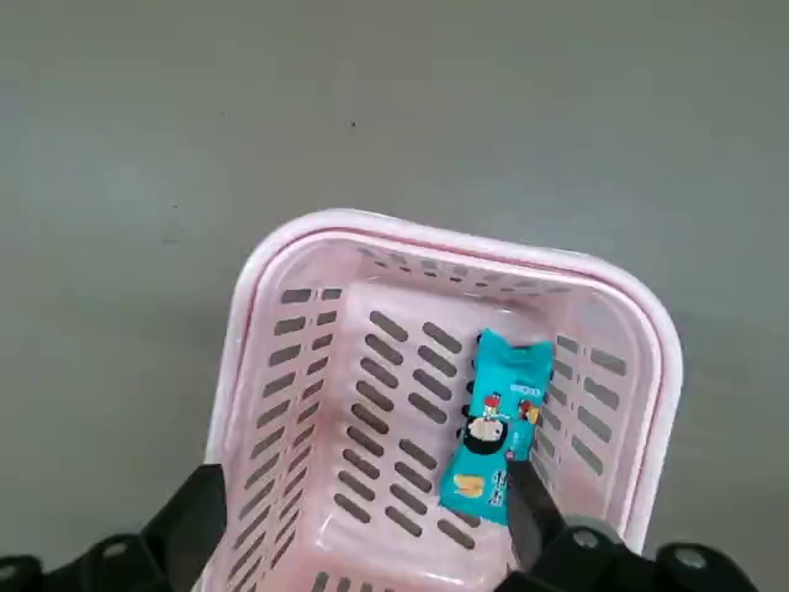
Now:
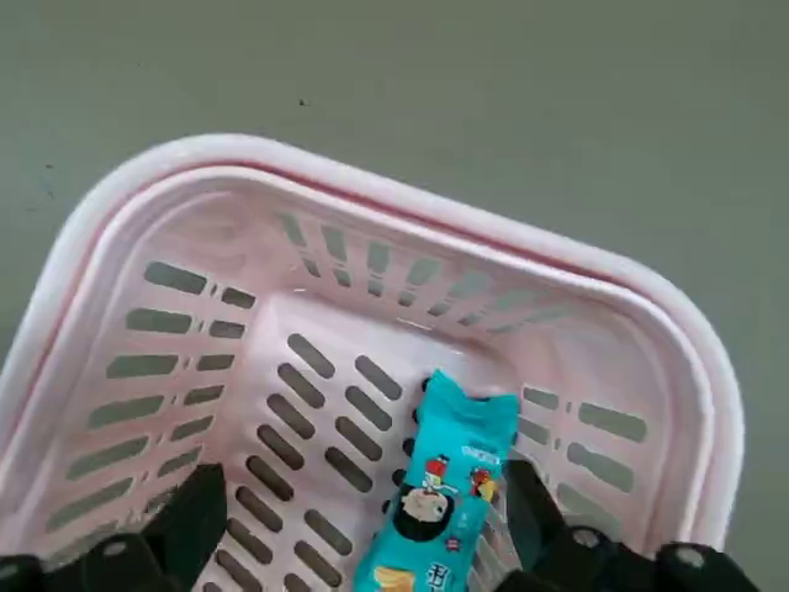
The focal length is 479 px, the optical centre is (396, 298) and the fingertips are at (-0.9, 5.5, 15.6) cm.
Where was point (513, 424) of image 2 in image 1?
[550, 364]
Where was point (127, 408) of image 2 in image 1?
[279, 384]
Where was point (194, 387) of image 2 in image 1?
[311, 362]
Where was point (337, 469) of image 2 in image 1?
[419, 408]
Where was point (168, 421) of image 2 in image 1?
[299, 387]
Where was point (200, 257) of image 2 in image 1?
[309, 278]
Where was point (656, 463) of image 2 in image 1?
[630, 392]
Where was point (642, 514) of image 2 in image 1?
[623, 425]
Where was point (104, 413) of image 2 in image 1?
[269, 388]
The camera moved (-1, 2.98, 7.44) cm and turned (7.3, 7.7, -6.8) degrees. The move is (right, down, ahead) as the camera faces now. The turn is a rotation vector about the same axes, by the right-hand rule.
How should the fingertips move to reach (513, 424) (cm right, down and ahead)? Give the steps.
Same point in image 1: (550, 364)
Lens distortion: small
Without the rotation = (550, 364) rotated by (-7.3, -7.7, 6.8) degrees = (472, 438)
Parallax in x = 472 - 513 = -41 px
Pixels from centre = 472 - 396 = 76 px
Depth = (focal length * move right - pixels from centre * move ahead) / parallax = (479 * (-1) - 76 * 7.44) / (-41) = (-479 - 565.44) / (-41) = -1044.44 / (-41) = 25.5 cm
Right of the camera = (x - centre x) * depth / focal length = (513 - 396) * 25.5 / 479 = 6.2 cm
Down from the camera = (y - centre y) * depth / focal length = (424 - 298) * 25.5 / 479 = 6.7 cm
Offset = (right, down, depth) - fingertips = (6.2, 6.7, 25.5) - (-0.9, 5.5, 15.6) = (7.1, 1.2, 9.9) cm
Is that point where the fingertips would close? no
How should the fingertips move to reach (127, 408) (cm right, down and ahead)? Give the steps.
Same point in image 1: (279, 384)
Lens distortion: small
Without the rotation = (279, 384) rotated by (-7.3, -7.7, 6.8) degrees = (189, 434)
Parallax in x = 189 - 127 = 62 px
Pixels from centre = 189 - 396 = -207 px
Depth = (focal length * move right - pixels from centre * move ahead) / parallax = (479 * (-1) - (-207) * 7.44) / 62 = (-479 - (-1540.08)) / 62 = 1061.08 / 62 = 17.1 cm
Right of the camera = (x - centre x) * depth / focal length = (127 - 396) * 17.1 / 479 = -9.6 cm
Down from the camera = (y - centre y) * depth / focal length = (408 - 298) * 17.1 / 479 = 3.9 cm
Offset = (right, down, depth) - fingertips = (-9.6, 3.9, 17.1) - (-0.9, 5.5, 15.6) = (-8.7, -1.6, 1.5) cm
Is that point where the fingertips would close? no
